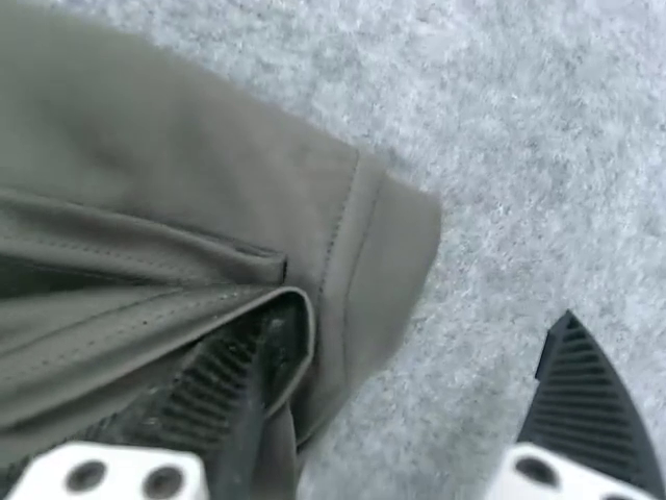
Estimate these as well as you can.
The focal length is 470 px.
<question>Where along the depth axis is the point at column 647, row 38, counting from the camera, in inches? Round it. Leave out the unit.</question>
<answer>6</answer>
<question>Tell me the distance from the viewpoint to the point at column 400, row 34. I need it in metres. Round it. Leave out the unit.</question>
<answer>0.14</answer>
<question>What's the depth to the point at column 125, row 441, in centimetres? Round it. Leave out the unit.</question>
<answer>8</answer>
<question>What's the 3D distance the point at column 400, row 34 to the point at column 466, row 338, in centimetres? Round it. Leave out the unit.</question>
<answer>10</answer>
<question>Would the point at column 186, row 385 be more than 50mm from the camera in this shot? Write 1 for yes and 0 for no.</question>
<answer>1</answer>
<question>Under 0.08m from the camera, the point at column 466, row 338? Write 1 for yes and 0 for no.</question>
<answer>0</answer>
